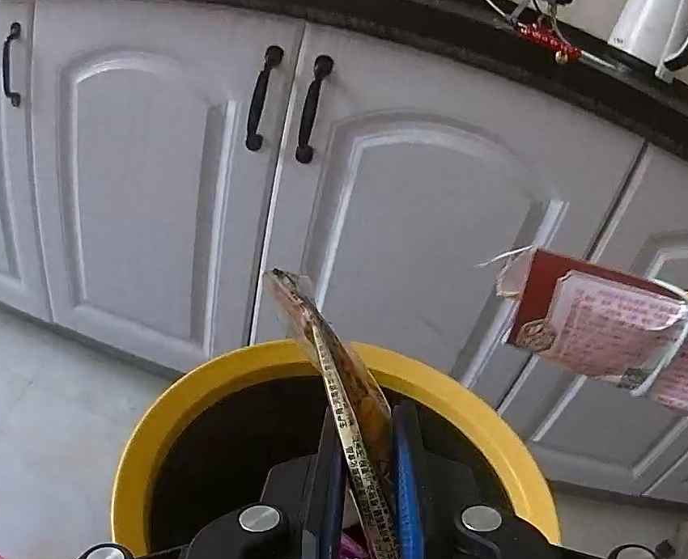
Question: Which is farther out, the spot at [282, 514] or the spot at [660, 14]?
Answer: Probably the spot at [660, 14].

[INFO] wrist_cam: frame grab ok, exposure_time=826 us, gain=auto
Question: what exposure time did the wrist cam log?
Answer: The logged exposure time was 826 us.

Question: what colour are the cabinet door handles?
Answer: The cabinet handles are black.

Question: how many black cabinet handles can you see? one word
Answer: Three

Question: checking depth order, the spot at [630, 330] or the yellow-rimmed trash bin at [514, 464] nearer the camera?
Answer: Should be the spot at [630, 330].

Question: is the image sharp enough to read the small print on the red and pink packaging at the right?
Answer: No, the small print there is too blurry to read.

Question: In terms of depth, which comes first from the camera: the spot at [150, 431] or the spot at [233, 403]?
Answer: It's the spot at [150, 431].

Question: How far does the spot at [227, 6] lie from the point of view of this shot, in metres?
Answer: 0.478m.

